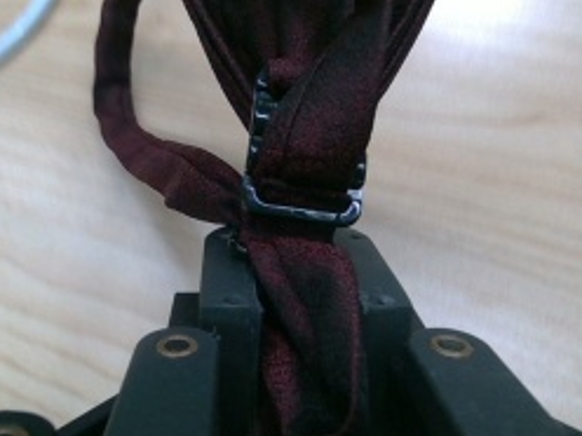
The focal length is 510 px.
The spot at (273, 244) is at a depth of 0.090 meters.
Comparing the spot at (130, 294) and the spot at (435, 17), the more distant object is the spot at (435, 17).
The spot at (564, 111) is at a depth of 0.196 meters.
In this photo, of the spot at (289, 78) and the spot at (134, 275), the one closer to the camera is the spot at (289, 78).
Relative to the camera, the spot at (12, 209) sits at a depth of 0.171 meters.
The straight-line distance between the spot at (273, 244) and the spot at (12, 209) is 0.125 meters.
